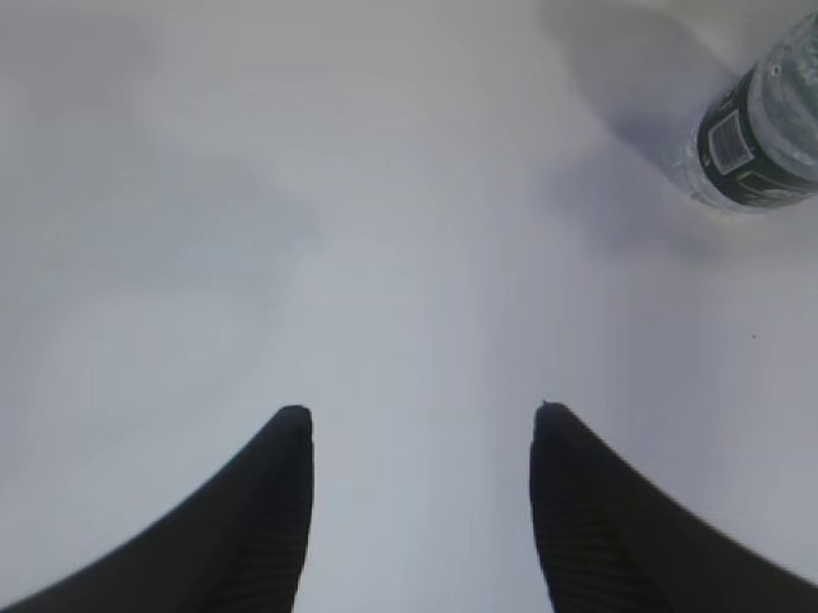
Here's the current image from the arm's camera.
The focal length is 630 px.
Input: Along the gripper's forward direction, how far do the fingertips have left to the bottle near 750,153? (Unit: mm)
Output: 148
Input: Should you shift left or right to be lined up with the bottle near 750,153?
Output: right
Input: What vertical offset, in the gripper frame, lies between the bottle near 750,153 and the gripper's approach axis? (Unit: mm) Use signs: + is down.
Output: -33
